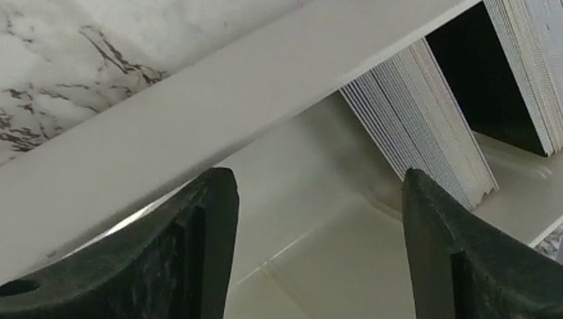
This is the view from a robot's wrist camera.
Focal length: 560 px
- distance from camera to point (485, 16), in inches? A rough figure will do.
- Point (485, 16) sits about 7 in away.
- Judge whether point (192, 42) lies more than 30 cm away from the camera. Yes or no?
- no
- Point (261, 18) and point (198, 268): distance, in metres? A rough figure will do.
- Around 0.12 m, point to point.
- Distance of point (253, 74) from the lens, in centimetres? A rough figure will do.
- Looks like 17 cm.
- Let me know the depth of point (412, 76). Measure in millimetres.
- I'd estimate 186 mm.
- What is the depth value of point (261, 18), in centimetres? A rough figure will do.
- 21 cm.
